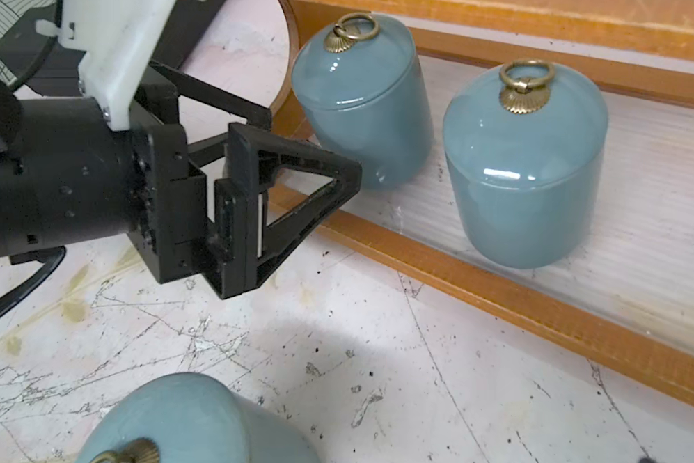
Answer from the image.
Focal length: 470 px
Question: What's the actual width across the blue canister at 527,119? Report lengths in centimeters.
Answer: About 6.9 cm

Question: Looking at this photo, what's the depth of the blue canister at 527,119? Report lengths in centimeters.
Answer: About 20.3 cm

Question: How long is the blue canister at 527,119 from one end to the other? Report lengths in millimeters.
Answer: About 98 mm

